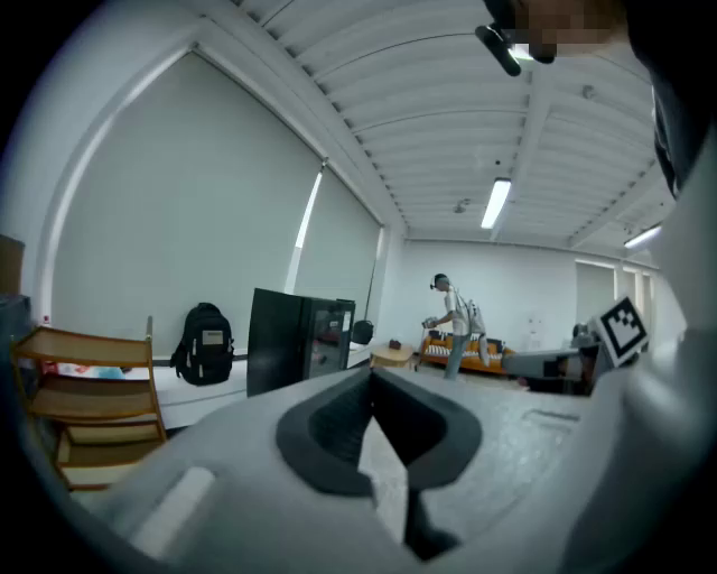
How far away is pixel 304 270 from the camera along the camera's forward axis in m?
1.664

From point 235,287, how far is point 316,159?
5.058 ft

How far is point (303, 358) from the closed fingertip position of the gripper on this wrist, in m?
0.599

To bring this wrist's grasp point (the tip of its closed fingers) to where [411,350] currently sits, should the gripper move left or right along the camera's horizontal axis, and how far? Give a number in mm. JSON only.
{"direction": "right", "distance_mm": 618}

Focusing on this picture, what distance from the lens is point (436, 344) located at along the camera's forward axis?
116.91 inches

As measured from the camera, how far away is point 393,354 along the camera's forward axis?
1.927 m

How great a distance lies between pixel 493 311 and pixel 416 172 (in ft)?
9.413

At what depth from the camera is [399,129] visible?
4.588 feet

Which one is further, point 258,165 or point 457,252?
point 457,252

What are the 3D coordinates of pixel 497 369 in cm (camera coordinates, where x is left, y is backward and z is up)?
(-215.3, -217.2, -136.6)

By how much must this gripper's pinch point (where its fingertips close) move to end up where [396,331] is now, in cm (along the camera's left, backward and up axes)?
(-64.4, -341.1, -92.5)

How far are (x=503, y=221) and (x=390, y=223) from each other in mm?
2111

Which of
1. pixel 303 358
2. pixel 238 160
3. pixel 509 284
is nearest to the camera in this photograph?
pixel 303 358

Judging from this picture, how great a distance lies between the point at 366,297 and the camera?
2.939 meters

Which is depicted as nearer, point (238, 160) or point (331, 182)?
point (238, 160)

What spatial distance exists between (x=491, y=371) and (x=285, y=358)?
10.127ft

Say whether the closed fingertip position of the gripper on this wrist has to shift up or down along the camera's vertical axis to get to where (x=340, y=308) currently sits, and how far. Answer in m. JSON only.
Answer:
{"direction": "down", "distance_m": 0.060}

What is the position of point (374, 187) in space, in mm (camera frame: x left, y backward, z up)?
(-135, -2290, 1448)

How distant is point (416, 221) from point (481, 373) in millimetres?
3152

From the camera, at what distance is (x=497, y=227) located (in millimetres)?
2552

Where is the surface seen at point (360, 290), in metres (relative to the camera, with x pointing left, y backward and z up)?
(0.087, -2.714, -0.084)

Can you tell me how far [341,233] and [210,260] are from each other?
1.509 m

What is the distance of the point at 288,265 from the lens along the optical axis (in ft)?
4.915

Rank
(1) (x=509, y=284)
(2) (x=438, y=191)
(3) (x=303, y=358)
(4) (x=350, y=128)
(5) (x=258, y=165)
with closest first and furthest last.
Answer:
(3) (x=303, y=358)
(5) (x=258, y=165)
(4) (x=350, y=128)
(2) (x=438, y=191)
(1) (x=509, y=284)

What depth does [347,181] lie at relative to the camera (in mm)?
2002

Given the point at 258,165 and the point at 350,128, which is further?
the point at 350,128

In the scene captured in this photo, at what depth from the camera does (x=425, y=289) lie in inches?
136.23
